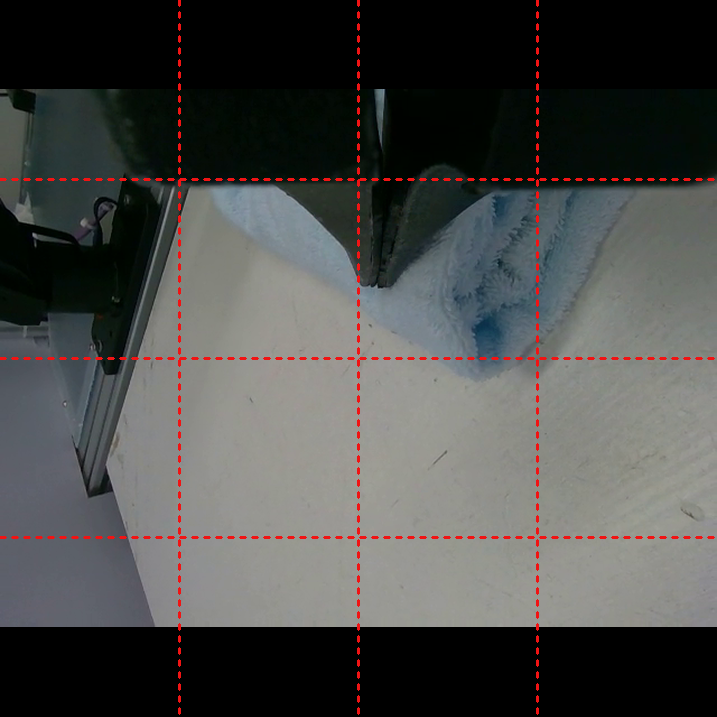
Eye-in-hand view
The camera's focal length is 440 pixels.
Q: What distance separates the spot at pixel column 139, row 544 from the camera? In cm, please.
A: It's about 43.9 cm away.
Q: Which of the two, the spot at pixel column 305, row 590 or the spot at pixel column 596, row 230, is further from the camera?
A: Looks like the spot at pixel column 305, row 590.
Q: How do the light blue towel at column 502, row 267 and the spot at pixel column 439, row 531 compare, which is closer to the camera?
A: The light blue towel at column 502, row 267 is nearer the lens.
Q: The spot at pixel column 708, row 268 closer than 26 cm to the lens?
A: Yep.
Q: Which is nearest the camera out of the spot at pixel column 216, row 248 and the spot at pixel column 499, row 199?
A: The spot at pixel column 499, row 199 is nearer the lens.
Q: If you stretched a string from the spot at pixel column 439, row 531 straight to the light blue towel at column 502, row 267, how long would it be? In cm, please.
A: They're about 10.8 cm apart.
